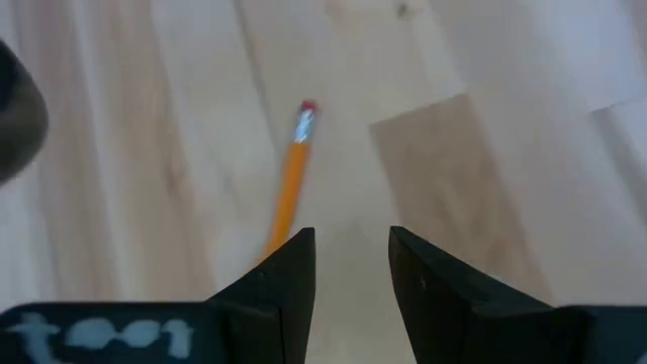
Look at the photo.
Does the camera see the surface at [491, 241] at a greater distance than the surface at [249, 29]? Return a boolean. False
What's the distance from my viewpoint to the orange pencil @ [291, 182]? 148 millimeters
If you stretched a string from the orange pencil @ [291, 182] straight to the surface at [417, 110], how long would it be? 65 millimeters
